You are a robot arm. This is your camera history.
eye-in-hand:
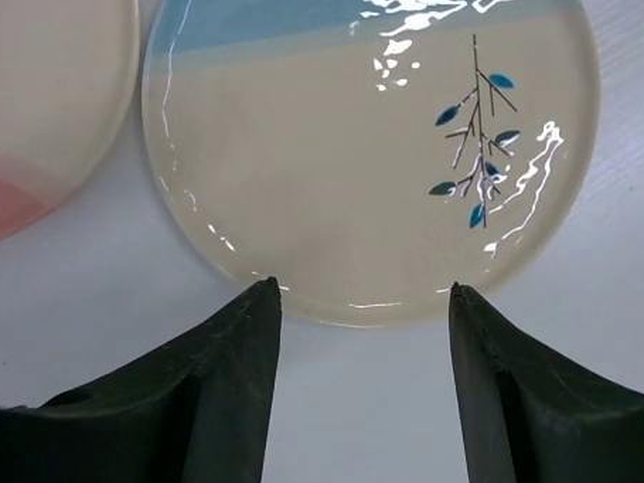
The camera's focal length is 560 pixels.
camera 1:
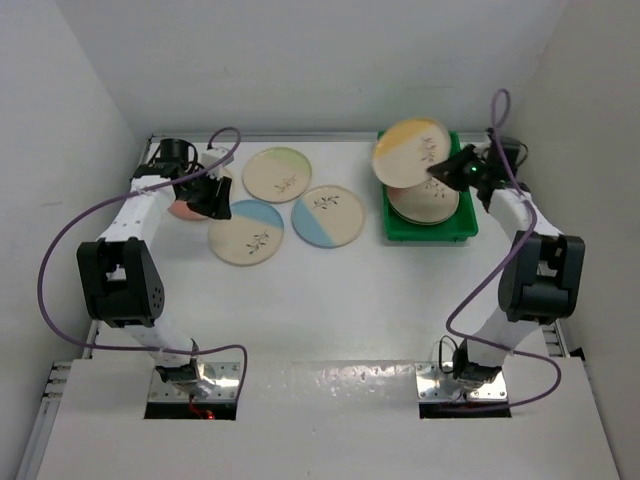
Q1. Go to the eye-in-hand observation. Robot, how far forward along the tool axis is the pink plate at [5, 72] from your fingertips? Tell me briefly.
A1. About 11.3cm.

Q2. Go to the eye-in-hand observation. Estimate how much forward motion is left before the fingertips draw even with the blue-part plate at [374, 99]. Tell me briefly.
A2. About 12.8cm, forward only.

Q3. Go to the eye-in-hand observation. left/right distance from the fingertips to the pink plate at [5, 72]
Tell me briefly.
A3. 15.2cm to the left, more or less.

